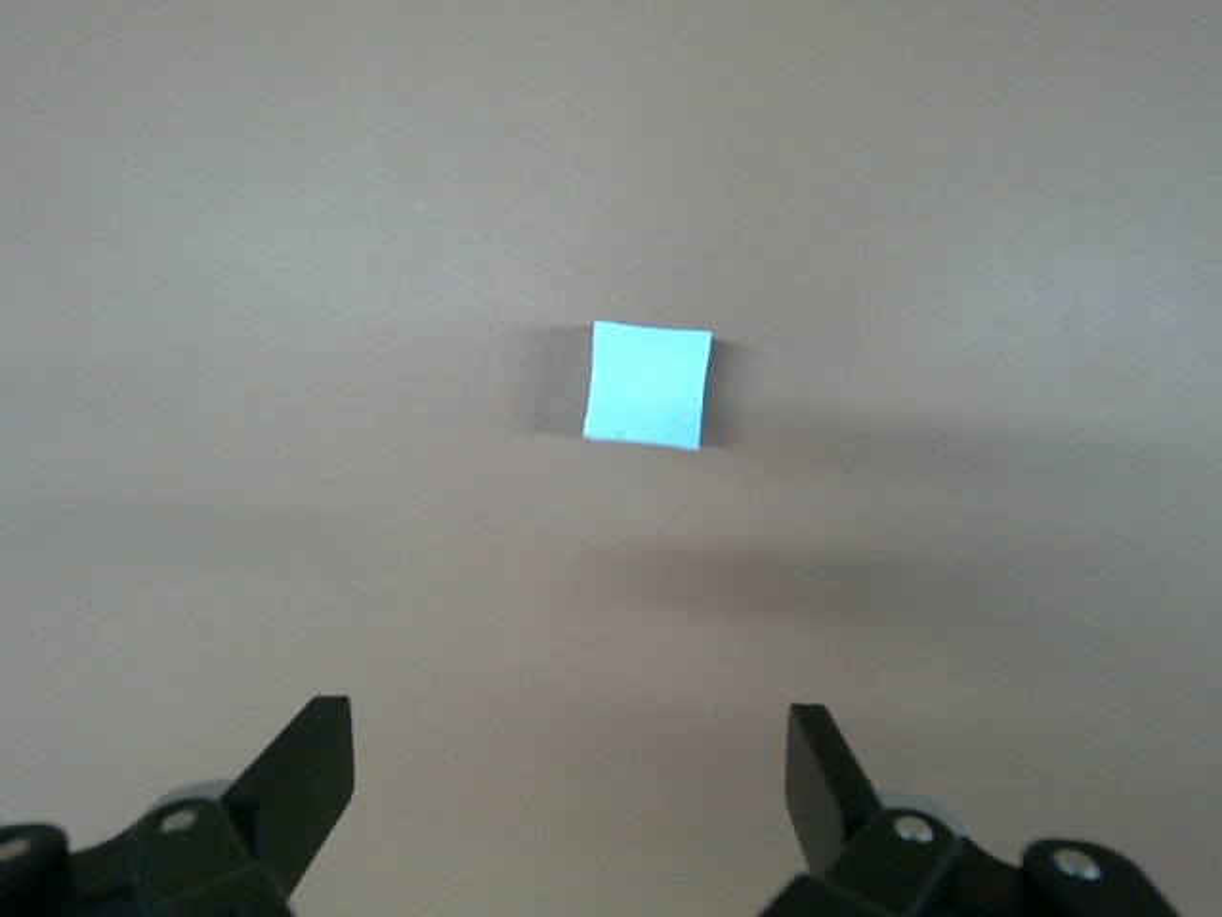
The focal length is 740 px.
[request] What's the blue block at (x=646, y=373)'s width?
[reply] Probably around 5.7 centimetres.
